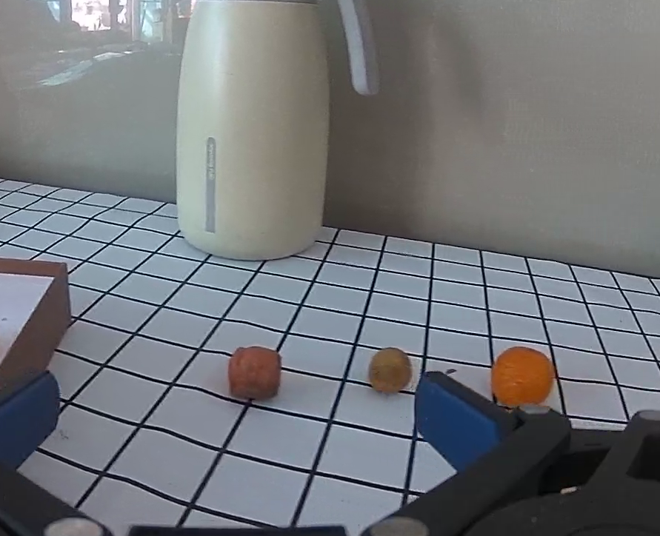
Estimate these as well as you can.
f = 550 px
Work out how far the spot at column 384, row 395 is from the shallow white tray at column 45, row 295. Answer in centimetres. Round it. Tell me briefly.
Best guess: 21 cm.

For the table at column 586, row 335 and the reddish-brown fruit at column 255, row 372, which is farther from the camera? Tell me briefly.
the table

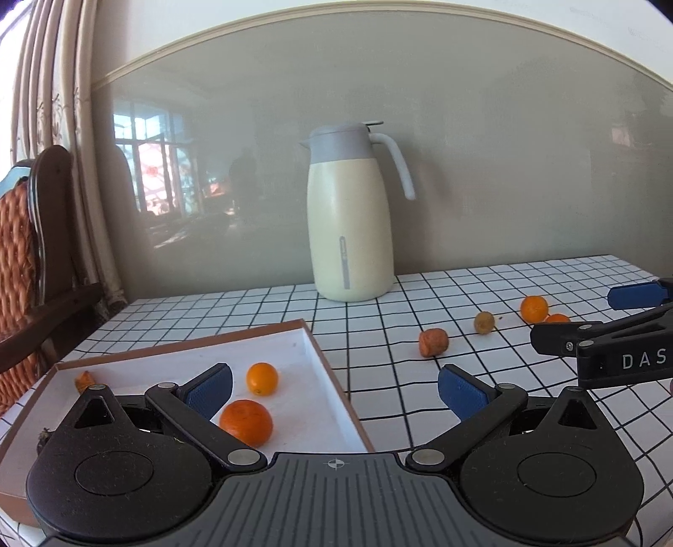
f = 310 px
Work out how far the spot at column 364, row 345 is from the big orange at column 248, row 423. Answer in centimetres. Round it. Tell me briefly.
Best guess: 19 cm.

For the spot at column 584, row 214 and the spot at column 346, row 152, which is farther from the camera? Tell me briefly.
the spot at column 584, row 214

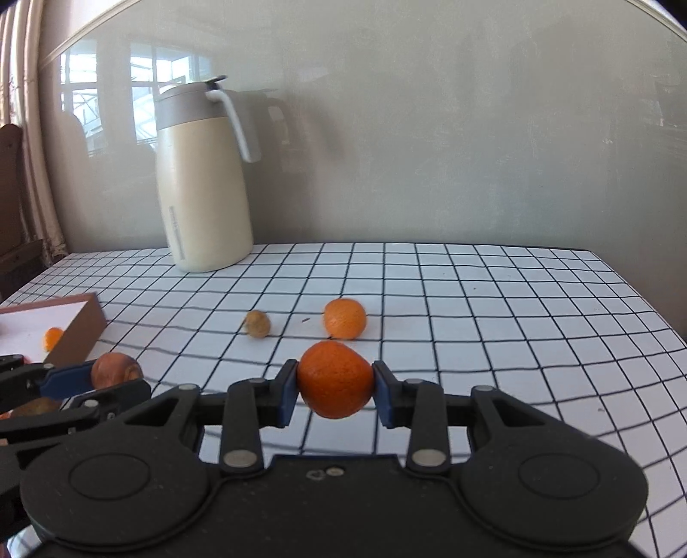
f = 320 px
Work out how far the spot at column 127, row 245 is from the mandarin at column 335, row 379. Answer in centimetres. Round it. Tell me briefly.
Best guess: 69 cm.

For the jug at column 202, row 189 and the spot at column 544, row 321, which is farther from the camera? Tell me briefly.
the jug at column 202, row 189

